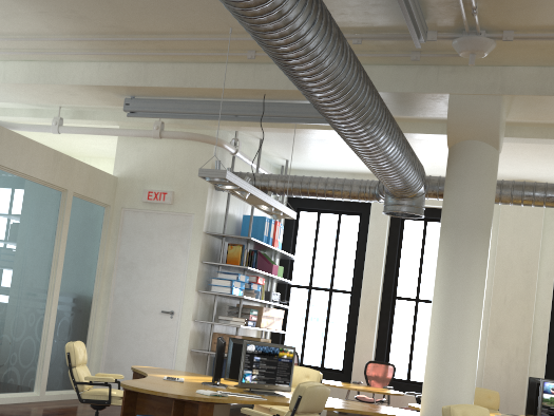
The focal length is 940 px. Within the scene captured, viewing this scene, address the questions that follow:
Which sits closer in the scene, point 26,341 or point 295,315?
point 26,341

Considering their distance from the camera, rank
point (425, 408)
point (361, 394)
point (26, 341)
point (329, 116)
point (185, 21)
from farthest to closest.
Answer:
point (361, 394) → point (26, 341) → point (425, 408) → point (185, 21) → point (329, 116)

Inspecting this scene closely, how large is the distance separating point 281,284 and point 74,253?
5208 mm

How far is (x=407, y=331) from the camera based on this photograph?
23409 mm

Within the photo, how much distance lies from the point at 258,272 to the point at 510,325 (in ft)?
14.3

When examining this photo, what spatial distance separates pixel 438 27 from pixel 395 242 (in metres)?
8.52

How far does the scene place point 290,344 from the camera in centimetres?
2307

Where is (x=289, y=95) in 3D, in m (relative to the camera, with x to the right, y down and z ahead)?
(0.12, -1.29, 11.02)

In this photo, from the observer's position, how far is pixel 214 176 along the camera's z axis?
9.47 m

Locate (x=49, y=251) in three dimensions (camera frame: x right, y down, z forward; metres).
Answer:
(-3.19, 0.61, 12.86)

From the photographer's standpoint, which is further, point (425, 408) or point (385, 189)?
point (385, 189)

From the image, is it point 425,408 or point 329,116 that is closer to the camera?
point 329,116

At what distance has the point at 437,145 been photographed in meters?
14.4

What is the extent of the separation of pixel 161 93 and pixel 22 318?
3.62 meters

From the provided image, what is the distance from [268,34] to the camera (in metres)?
6.13

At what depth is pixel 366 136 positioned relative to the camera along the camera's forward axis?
357 inches

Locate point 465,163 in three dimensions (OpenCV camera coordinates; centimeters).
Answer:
(195, -47, 1044)

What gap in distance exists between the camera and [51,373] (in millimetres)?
13185

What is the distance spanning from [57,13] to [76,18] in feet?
0.72

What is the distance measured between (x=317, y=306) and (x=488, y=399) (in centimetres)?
944

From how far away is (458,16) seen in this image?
29.0ft

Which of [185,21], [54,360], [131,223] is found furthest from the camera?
[131,223]

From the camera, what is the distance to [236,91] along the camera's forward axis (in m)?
11.0
